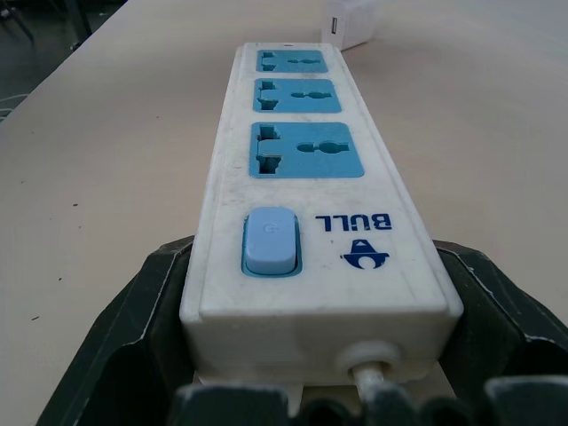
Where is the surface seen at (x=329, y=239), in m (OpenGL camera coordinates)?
(0.011, -0.006, -0.075)

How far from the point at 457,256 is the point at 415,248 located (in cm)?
1.0

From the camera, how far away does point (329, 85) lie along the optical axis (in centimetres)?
14.0

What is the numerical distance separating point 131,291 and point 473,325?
0.210ft

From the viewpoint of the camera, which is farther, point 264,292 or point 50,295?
point 50,295

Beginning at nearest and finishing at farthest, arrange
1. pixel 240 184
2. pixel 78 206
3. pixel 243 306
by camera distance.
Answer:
pixel 243 306 → pixel 240 184 → pixel 78 206

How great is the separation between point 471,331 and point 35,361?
0.107 metres

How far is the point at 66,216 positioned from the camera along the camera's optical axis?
0.135 m

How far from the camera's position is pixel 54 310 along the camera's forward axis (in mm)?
104

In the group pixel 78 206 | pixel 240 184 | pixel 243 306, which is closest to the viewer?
pixel 243 306

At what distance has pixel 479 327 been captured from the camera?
63 mm

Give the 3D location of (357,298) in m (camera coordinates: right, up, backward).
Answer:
(0.014, -0.016, -0.064)

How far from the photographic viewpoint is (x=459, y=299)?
0.217 ft

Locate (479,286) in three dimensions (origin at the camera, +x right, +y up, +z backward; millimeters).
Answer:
(38, -14, -65)

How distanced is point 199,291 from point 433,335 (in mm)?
46

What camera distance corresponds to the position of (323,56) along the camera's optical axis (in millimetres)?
168

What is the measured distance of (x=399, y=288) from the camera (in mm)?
66

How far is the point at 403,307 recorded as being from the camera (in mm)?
63

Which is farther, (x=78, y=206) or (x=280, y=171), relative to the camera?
(x=78, y=206)

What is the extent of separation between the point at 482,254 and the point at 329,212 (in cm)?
3.4

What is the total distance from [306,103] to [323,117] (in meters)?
0.012

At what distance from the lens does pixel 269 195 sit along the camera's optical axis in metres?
0.086

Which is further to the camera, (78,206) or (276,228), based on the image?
(78,206)
